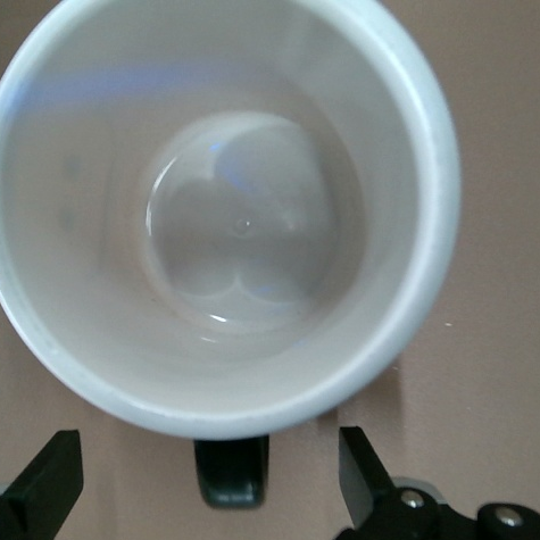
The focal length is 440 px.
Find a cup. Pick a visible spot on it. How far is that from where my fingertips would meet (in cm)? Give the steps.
Where the fingertips would meet: pixel (211, 434), depth ≈ 16.4 cm
Cup: pixel (218, 181), depth ≈ 17.1 cm
Forward = object depth − fingertip depth = 17.1 − 16.4 = 0.7 cm
Right of the fingertips ≈ 0.2 cm
Down from the fingertips ≈ -9.6 cm
Distance = √(forward² + right² + down²) = √(0.7² + 0.2² + (-9.6)²) = 9.6 cm
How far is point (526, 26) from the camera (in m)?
0.159
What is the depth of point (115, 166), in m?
0.152
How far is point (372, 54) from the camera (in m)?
0.085
